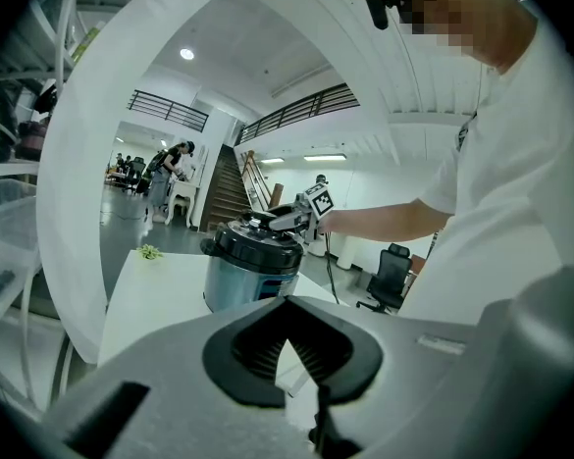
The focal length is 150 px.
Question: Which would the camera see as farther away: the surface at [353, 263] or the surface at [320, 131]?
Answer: The surface at [353, 263], it's more distant.

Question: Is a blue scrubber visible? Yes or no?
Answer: No.

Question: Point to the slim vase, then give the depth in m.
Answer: I can't tell, because I don't see any slim vase.

